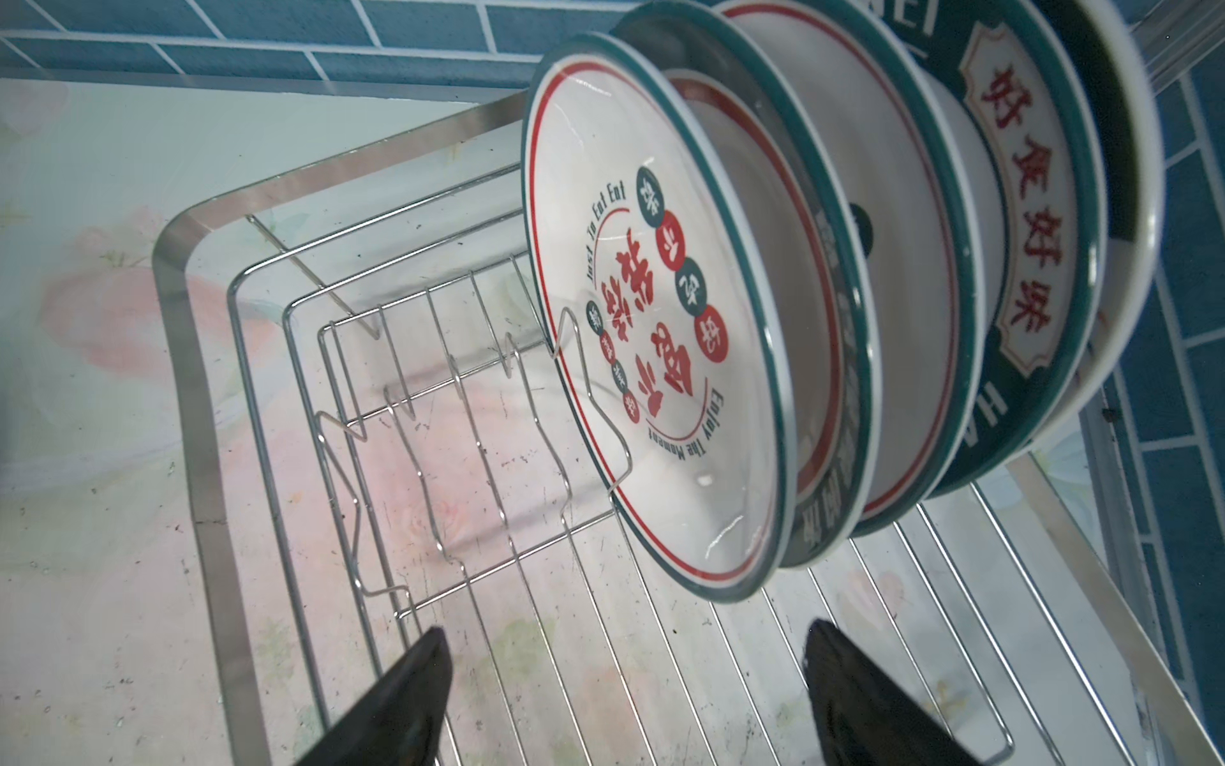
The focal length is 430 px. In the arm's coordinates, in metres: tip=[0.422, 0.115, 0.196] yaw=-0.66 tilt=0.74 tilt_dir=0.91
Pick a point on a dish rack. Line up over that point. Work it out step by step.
Dish rack: pixel (440, 514)
Going straight down, the gripper lands at: (616, 572)
Error right in the picture: about -0.113 m
Error up in the picture: about 0.033 m
Picture right, in the arm's axes = (cos(yaw), sin(yaw)) = (cos(-0.66), sin(-0.66)) = (0.790, -0.613)
Picture up, in the arm's axes = (-sin(yaw), cos(yaw)) = (0.613, 0.790)
Move = error right * picture right + error up * picture up = -0.113 * (0.790, -0.613) + 0.033 * (0.613, 0.790) = (-0.069, 0.095) m
New position = tip + move = (0.422, 0.115) + (-0.069, 0.095) = (0.353, 0.210) m
Length of the move = sqrt((-0.069)^2 + 0.095^2) = 0.117 m
Lined up to begin with (within 0.02 m)? 0.117 >= 0.02, so no
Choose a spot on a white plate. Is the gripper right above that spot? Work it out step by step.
White plate: pixel (839, 57)
Going straight down, the gripper lands at: (616, 572)
Error right in the picture: about 0.056 m
Error up in the picture: about 0.131 m
Picture right, in the arm's axes = (cos(yaw), sin(yaw)) = (cos(-0.66), sin(-0.66)) = (0.790, -0.613)
Picture up, in the arm's axes = (-sin(yaw), cos(yaw)) = (0.613, 0.790)
Move = error right * picture right + error up * picture up = 0.056 * (0.790, -0.613) + 0.131 * (0.613, 0.790) = (0.125, 0.069) m
New position = tip + move = (0.422, 0.115) + (0.125, 0.069) = (0.547, 0.184) m
Length of the move = sqrt(0.125^2 + 0.069^2) = 0.143 m
Lined up (within 0.02 m)? 0.143 >= 0.02, so no
